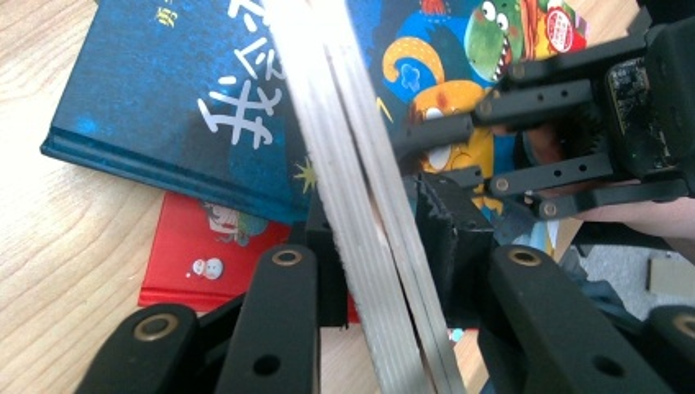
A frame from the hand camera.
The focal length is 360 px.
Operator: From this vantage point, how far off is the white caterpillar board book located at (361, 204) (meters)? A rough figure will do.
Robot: about 0.07 m
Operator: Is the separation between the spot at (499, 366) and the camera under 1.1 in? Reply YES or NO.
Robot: NO
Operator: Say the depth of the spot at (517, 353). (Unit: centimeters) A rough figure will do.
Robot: about 7 cm
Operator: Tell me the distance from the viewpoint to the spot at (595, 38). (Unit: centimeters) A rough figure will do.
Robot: about 33 cm
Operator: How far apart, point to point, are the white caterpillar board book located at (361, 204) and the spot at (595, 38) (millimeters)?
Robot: about 373 mm
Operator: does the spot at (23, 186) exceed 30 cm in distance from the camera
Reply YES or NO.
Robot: NO
